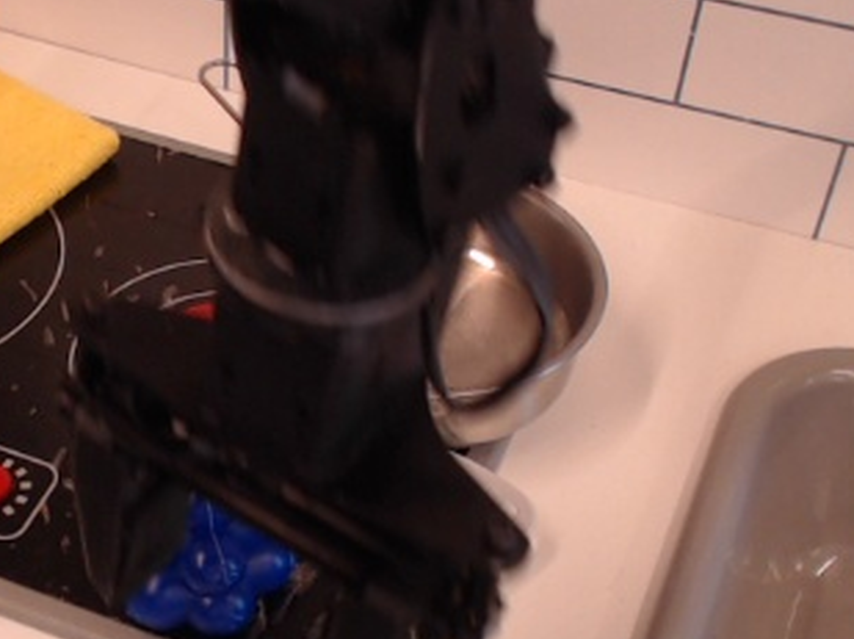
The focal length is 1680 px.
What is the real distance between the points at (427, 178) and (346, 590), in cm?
9.0
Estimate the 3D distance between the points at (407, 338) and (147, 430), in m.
0.059
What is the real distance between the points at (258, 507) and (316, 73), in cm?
10.1
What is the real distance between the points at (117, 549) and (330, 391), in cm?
7.9
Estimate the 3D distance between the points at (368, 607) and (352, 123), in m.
0.100
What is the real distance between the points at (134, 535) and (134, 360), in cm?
4.6
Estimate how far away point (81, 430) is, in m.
0.339
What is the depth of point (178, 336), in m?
0.336
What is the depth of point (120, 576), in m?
0.361
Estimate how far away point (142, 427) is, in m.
0.341
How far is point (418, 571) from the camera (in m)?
0.314
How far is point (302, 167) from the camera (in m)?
0.271
